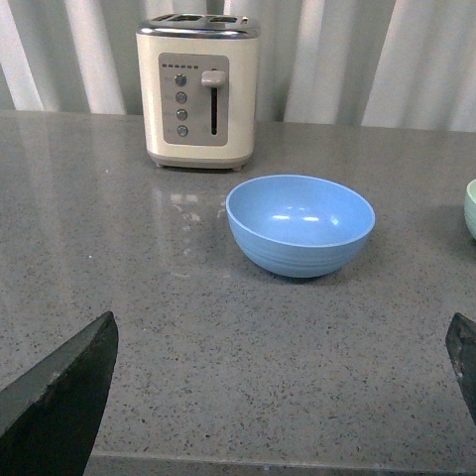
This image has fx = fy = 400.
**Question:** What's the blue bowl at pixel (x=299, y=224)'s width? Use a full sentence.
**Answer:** Edge to edge, the blue bowl at pixel (x=299, y=224) spans 13.0 cm.

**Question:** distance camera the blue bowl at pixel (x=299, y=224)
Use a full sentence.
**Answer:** The estimated depth of the blue bowl at pixel (x=299, y=224) from the camera is 42.6 cm.

